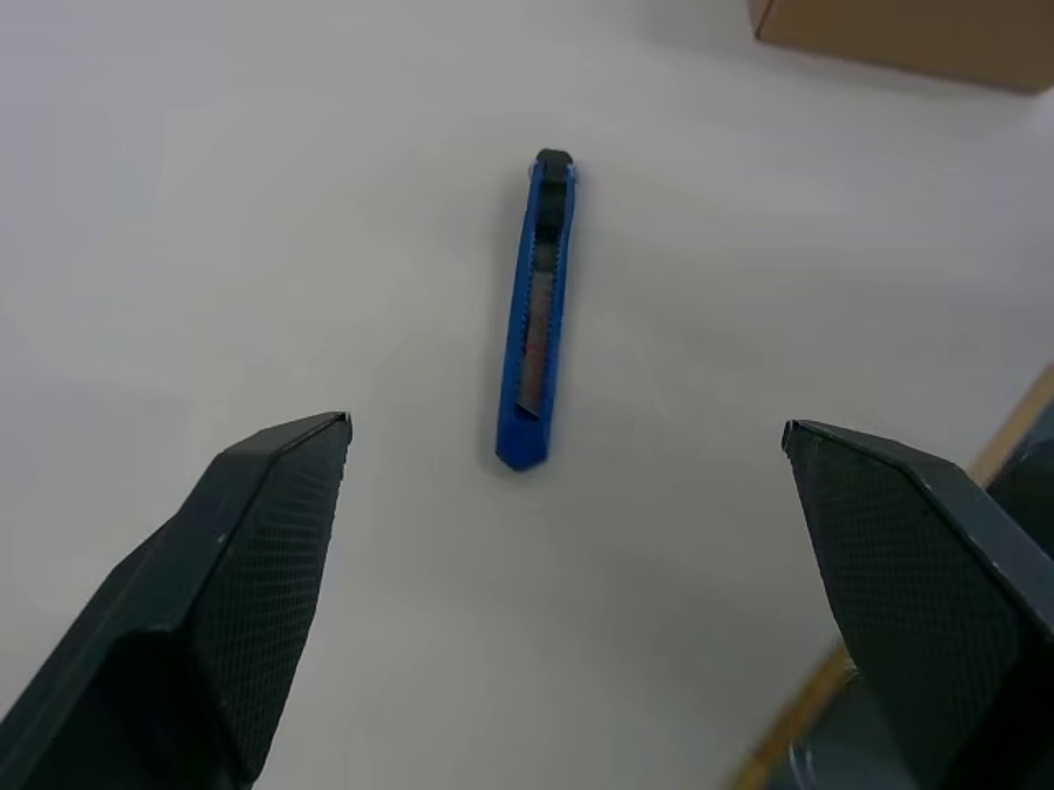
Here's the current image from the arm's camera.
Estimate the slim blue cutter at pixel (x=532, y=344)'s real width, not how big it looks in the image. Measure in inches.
It's about 0.6 in across.

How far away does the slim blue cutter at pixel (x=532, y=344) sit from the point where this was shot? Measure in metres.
It's roughly 0.176 m from the lens.

